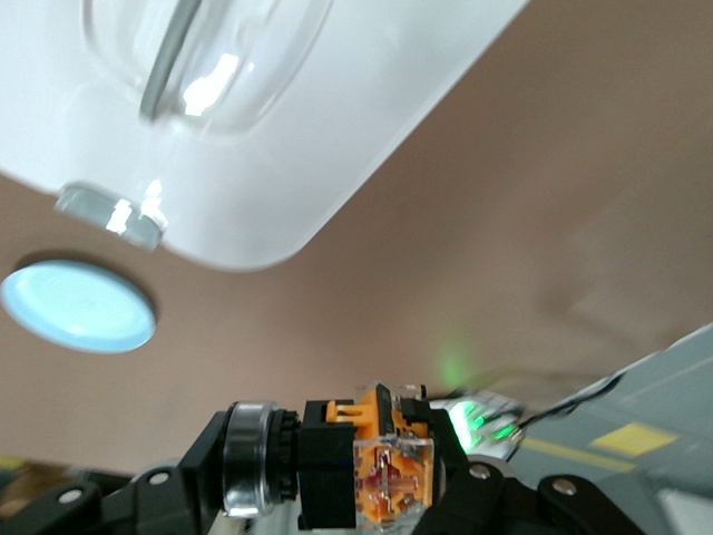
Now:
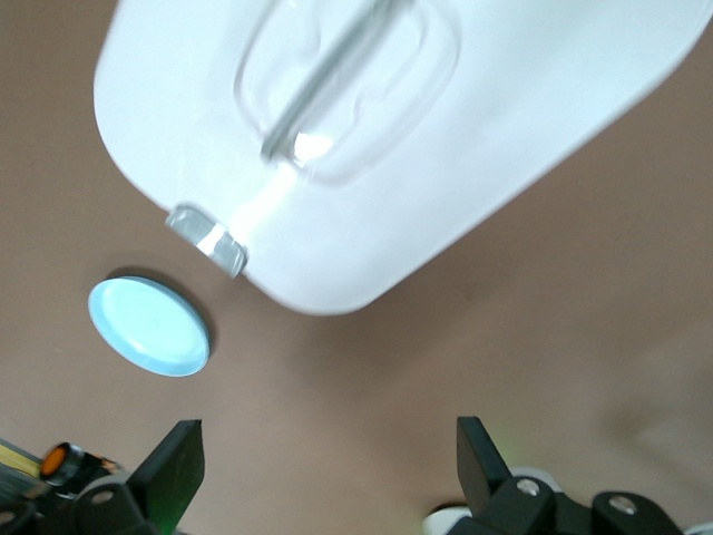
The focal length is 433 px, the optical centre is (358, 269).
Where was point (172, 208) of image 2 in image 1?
[60, 191]
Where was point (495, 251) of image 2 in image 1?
[420, 164]
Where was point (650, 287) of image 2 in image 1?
[569, 173]
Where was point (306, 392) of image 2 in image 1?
[264, 336]
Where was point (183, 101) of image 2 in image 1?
[27, 63]
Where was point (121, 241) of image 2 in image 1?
[17, 226]
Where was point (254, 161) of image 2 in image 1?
[137, 124]
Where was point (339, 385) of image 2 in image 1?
[294, 322]
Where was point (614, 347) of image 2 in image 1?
[543, 235]
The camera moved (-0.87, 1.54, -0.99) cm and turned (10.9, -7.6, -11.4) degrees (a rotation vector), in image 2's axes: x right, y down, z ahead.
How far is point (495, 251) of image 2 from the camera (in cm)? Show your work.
In image 1: (420, 164)
Lens distortion: small
Corrected for the turn = (420, 164) rotated by (-10.9, 7.6, 11.4) degrees = (489, 266)
Shift in y = 266 - 251 = 15 px
Pixels from centre = 266 - 269 = -3 px
Depth = (focal length * move down - pixels from centre * move ahead) / shift = (433 * 1.54 - (-3) * (-0.99)) / 15 = (666.82 - 2.97) / 15 = 663.85 / 15 = 44.3 cm
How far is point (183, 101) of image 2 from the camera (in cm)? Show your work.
In image 1: (27, 63)
Lens distortion: small
Corrected for the turn = (27, 63) rotated by (-10.9, 7.6, 11.4) degrees = (161, 122)
Shift in x = 161 - 183 = -22 px
Pixels from centre = 161 - 358 = -197 px
Depth = (focal length * move right - pixels from centre * move ahead) / shift = (433 * (-0.87) - (-197) * (-0.99)) / (-22) = (-376.71 - 195.03) / (-22) = -571.74 / (-22) = 26.0 cm
